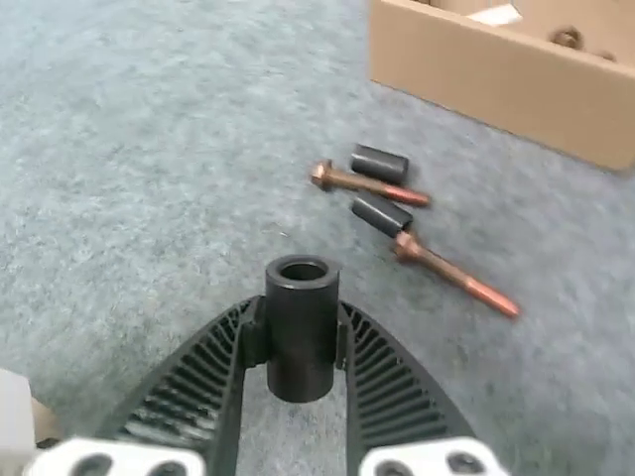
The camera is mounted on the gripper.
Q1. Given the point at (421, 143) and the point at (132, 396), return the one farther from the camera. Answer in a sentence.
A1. The point at (421, 143) is deeper.

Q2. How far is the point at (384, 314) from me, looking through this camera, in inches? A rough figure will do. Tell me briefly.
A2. Looks like 10 inches.

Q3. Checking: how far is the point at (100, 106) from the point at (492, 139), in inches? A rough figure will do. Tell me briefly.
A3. Somewhere around 12 inches.

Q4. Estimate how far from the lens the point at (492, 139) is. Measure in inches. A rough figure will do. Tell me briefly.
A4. 12 inches from the camera.

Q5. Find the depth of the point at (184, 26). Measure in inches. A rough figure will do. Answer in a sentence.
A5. It's roughly 16 inches from the lens.

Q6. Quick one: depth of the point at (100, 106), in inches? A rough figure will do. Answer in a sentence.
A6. Its depth is about 14 inches.

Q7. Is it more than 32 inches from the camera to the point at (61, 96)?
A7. nope

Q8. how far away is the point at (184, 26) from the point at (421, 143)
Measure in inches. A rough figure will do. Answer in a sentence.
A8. They're about 10 inches apart.

